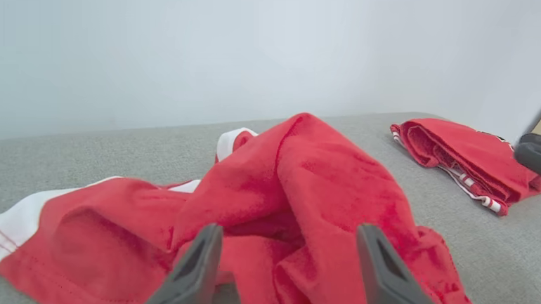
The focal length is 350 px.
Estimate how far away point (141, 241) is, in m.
0.188
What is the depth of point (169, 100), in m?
0.486
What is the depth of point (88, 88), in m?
0.421
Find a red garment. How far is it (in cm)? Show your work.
Pixel: (471, 154)
Opposite edges: (414, 120), (530, 196)
Apparent size = sqrt((530 - 414)^2 + (196 - 120)^2) = 139 px
Actual size ≈ 14.2 cm
Distance from the camera = focal length * actual size / apparent size = 350 * 14.2 / 139 = 35.8 cm
